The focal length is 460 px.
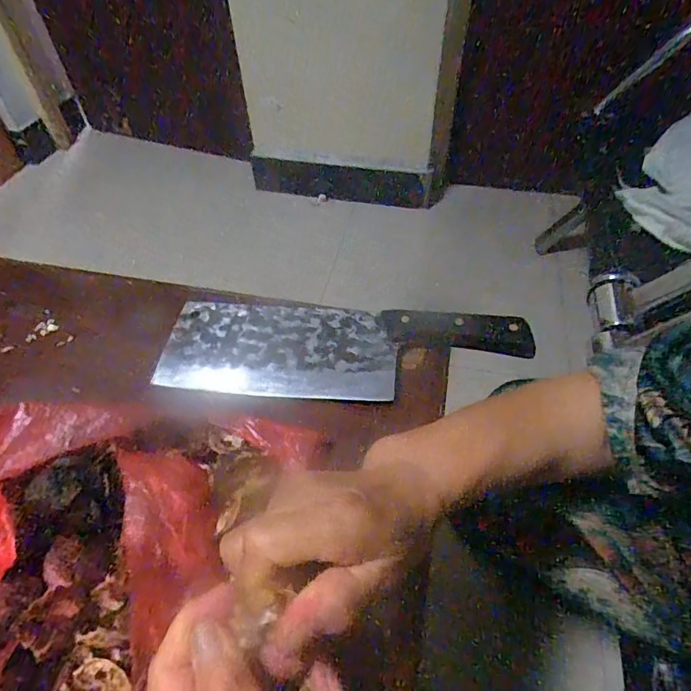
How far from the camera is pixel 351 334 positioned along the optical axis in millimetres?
390

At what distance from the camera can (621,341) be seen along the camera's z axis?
588 mm

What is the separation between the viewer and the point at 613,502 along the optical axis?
1.190 ft

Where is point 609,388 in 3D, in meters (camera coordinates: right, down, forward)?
(0.178, 0.029, 0.309)

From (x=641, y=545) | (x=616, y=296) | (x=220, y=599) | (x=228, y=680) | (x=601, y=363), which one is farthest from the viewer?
(x=616, y=296)

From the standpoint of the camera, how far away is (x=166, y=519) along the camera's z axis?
0.268m

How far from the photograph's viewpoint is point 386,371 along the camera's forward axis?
1.202ft

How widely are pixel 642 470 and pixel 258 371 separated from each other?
28.7cm

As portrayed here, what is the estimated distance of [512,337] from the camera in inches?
14.78

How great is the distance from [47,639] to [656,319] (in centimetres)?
66.8

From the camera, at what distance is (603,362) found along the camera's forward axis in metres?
0.328

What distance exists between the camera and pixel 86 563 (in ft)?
0.856

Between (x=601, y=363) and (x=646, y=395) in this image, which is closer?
(x=646, y=395)

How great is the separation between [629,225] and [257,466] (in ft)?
2.349

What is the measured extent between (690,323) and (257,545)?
0.911ft

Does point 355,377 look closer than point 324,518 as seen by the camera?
No

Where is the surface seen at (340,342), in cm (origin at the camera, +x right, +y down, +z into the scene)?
(-0.4, -0.3, 38.6)

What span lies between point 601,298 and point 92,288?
2.163ft

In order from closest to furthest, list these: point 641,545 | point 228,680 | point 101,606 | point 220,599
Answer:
point 228,680 < point 220,599 < point 101,606 < point 641,545

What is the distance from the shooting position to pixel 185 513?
275mm

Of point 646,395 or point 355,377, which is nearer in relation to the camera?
point 646,395

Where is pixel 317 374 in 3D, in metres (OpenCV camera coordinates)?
(-0.023, 0.024, 0.372)

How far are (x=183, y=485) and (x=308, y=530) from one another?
124 millimetres
